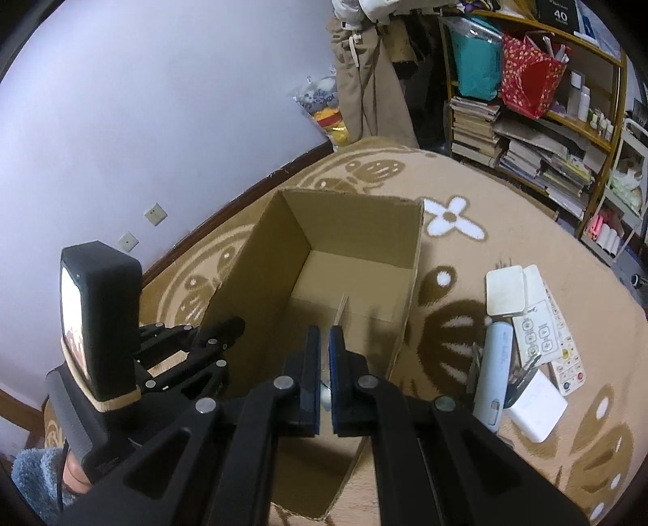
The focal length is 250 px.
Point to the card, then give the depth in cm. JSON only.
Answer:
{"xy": [341, 310], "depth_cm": 27.3}

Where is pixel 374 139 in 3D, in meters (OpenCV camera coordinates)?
(0.124, -0.306, 0.525)

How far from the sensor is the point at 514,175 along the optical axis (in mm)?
724

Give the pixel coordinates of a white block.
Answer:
(535, 409)

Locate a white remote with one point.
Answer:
(547, 324)

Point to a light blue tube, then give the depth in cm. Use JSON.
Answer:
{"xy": [496, 372], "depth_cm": 17.2}

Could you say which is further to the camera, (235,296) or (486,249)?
(486,249)

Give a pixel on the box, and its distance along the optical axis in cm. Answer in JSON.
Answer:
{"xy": [357, 227], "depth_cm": 25.0}

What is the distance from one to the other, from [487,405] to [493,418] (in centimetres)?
1.5

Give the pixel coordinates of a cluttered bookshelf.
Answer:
(527, 134)

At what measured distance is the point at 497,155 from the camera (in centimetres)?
74.1

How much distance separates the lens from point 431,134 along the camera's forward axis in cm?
95.5

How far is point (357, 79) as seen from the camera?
0.784 metres

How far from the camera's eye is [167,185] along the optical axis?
3.092 ft

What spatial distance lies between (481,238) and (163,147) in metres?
1.157

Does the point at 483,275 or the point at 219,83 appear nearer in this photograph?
the point at 483,275

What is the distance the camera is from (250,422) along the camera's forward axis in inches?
2.22

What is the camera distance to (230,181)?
3.649 ft

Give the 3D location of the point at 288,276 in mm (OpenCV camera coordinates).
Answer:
(-39, 9, 290)

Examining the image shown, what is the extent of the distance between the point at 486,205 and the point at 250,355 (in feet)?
1.233

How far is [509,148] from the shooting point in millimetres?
678

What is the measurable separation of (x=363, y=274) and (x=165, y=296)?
1.179 ft

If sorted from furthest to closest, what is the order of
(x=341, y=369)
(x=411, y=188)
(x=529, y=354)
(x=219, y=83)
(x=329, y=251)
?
(x=219, y=83)
(x=411, y=188)
(x=329, y=251)
(x=529, y=354)
(x=341, y=369)
